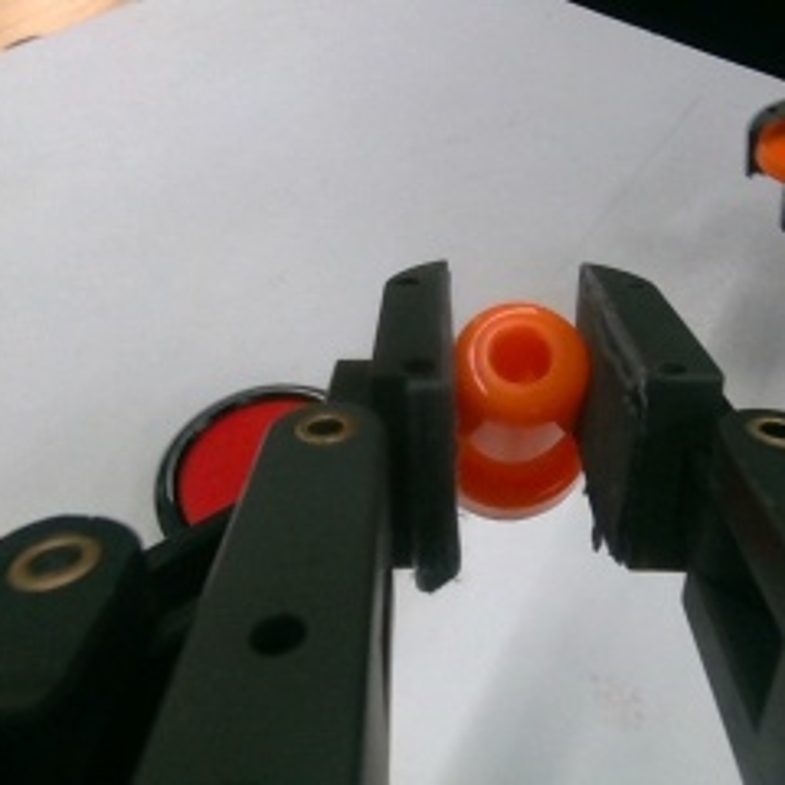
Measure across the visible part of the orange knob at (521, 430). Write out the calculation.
True size ≈ 3.0 cm
Edge pixels: (521, 305), (521, 515)
Size in the image = 515 − 305 = 210 px
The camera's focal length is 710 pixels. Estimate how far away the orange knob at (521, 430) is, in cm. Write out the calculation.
Distance from the camera = focal length × true size ÷ size in the image = 710 × 3.0 ÷ 210 = 10.1 cm
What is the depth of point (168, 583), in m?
0.068
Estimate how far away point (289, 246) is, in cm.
28.6
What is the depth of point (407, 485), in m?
0.080
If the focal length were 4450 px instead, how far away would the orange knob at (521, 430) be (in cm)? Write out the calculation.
Distance from the camera = focal length × true size ÷ size in the image = 4450 × 3.0 ÷ 210 = 63.6 cm
